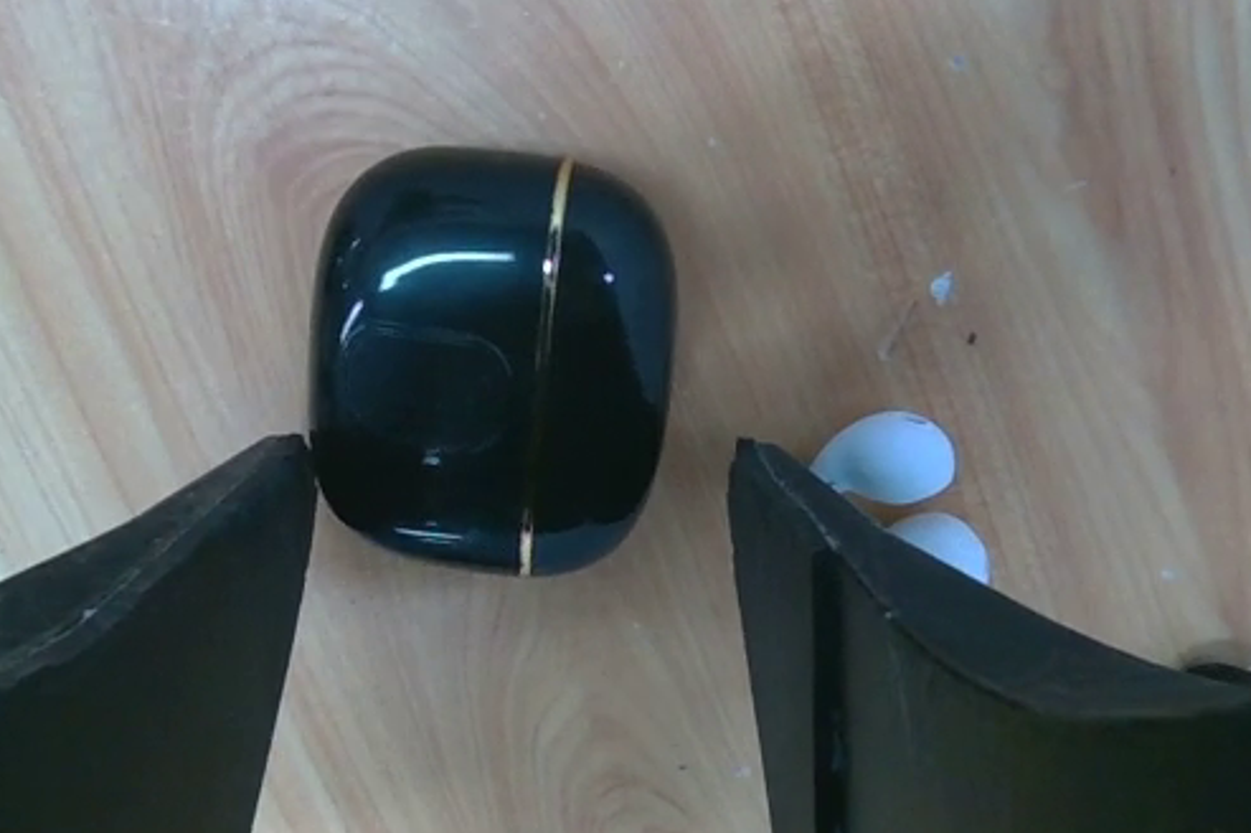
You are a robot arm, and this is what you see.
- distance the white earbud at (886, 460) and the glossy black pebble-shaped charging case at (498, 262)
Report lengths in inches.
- Approx. 2.2 in
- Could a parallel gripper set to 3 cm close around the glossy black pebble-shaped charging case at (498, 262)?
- No
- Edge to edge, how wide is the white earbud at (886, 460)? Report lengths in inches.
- Approx. 0.5 in
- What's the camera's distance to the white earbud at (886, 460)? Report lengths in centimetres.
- Approx. 14.0 cm
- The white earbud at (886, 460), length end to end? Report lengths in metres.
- Approx. 0.018 m
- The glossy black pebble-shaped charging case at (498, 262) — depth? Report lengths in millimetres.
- Approx. 128 mm
